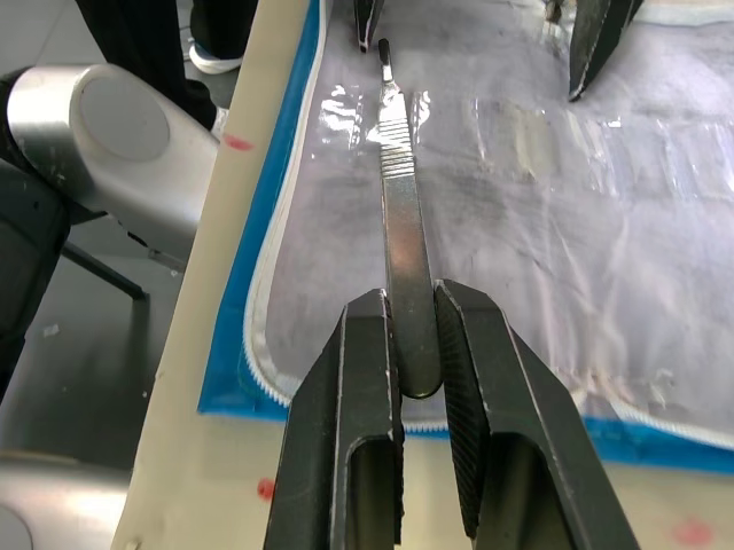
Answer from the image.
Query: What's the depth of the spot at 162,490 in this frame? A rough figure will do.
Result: 10 centimetres
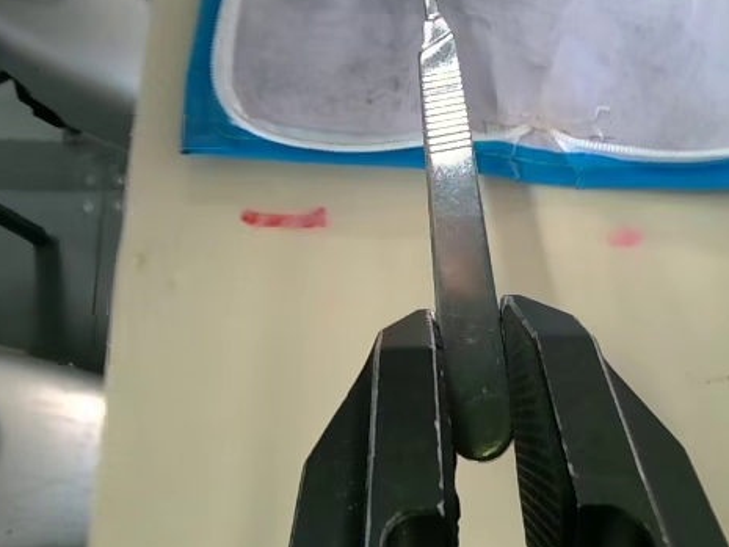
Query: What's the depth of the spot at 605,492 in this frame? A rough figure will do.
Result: 6 centimetres
